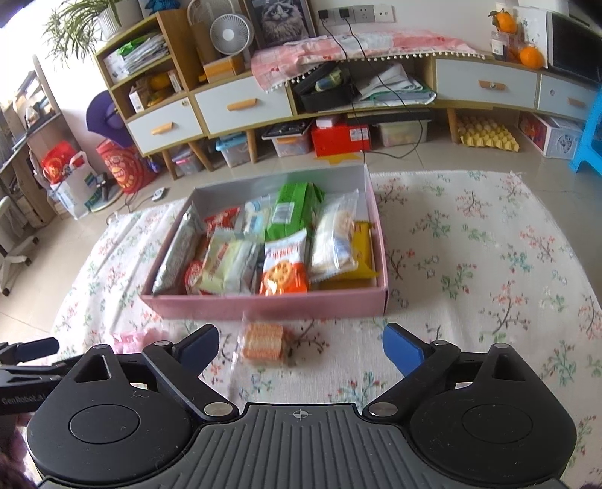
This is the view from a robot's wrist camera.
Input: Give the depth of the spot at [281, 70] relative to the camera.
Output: I'd estimate 0.824 m.
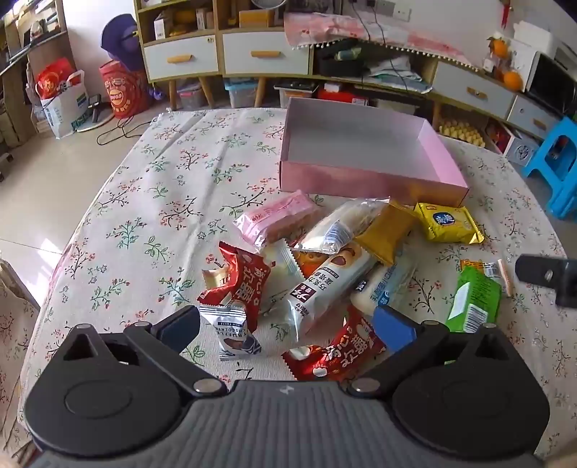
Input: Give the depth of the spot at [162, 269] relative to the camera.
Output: I'd estimate 0.259 m.
